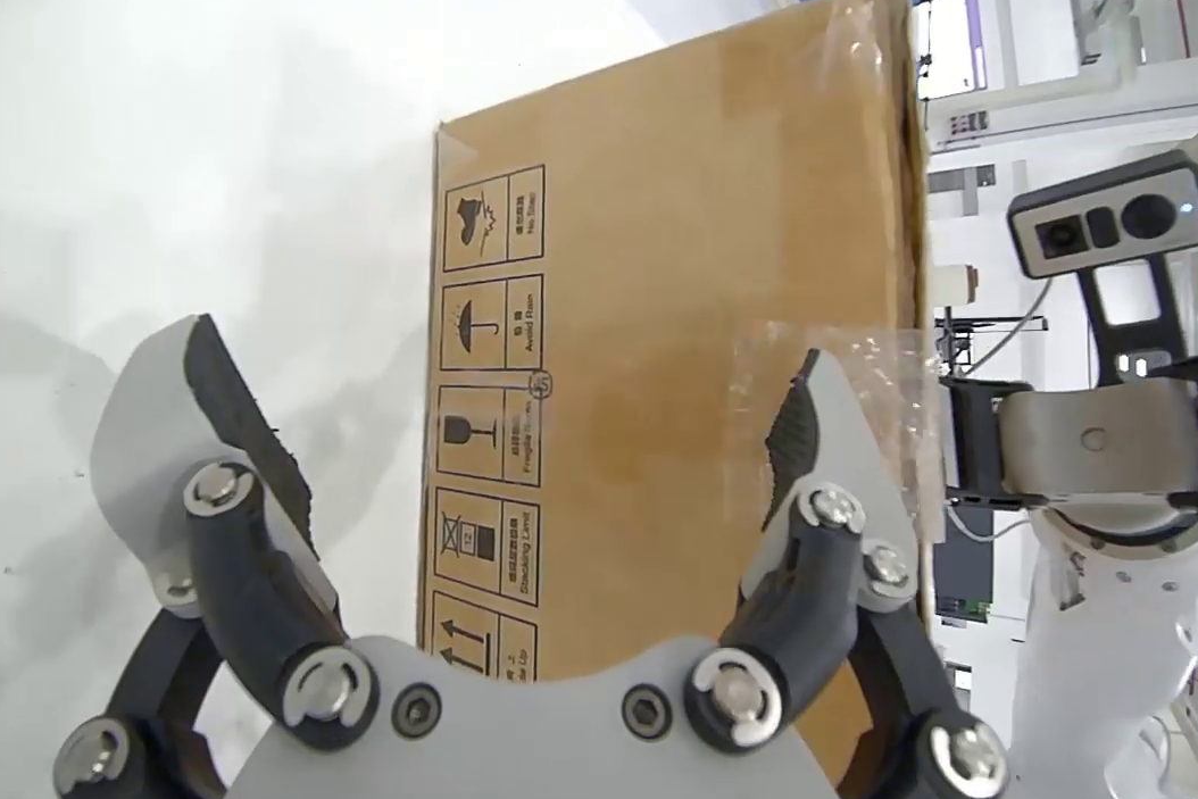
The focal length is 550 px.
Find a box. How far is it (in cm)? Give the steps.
Pixel: (650, 234)
Edges: (431, 318), (882, 334)
Apparent size = sqrt((882 - 431)**2 + (334 - 318)**2) = 451 px
Real size ~ 14.7 cm
Distance from the camera = focal length * real size / apparent size = 550 * 14.7 / 451 = 17.9 cm
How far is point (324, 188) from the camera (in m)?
0.180
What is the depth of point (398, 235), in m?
0.206
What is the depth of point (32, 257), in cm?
11.8
